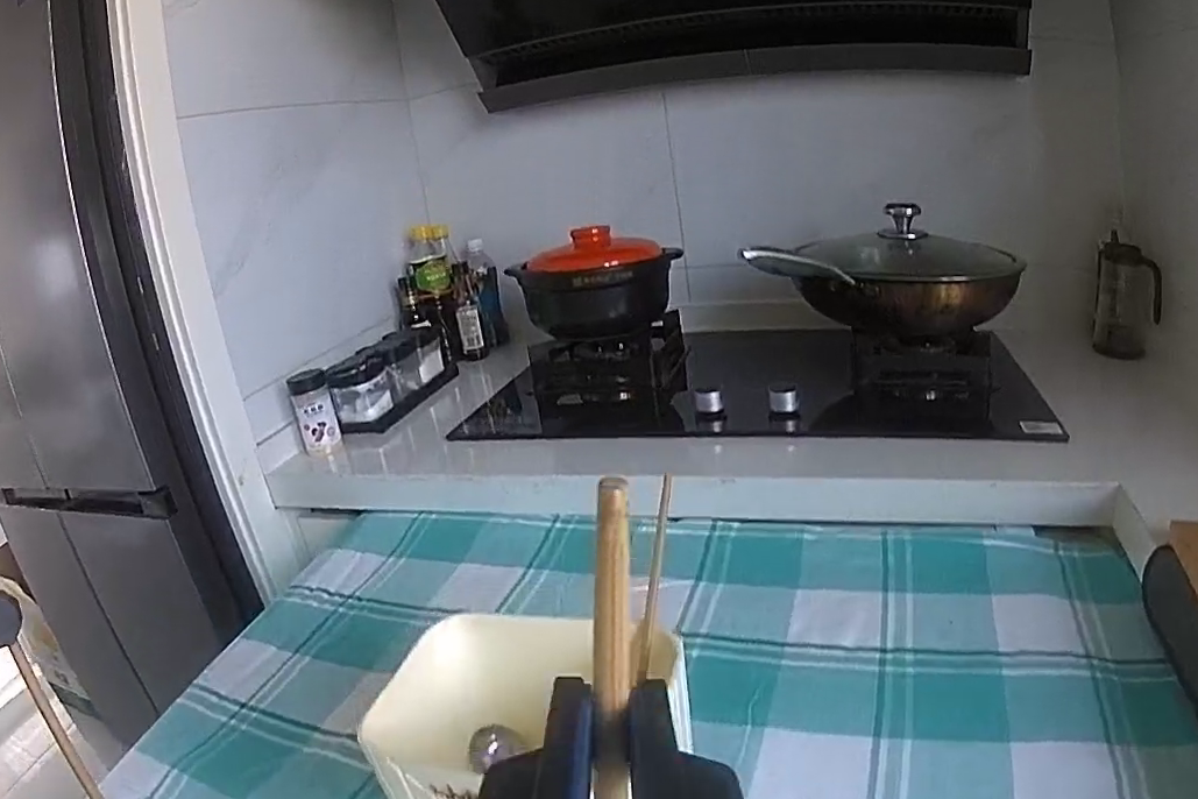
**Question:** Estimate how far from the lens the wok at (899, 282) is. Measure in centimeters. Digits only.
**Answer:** 72.0

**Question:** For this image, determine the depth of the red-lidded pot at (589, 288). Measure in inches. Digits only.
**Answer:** 35.5

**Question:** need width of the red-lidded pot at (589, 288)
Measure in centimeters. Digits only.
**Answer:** 20.7

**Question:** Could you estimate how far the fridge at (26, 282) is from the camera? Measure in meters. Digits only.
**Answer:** 0.826

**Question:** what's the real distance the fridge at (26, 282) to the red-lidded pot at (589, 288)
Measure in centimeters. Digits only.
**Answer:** 91.4

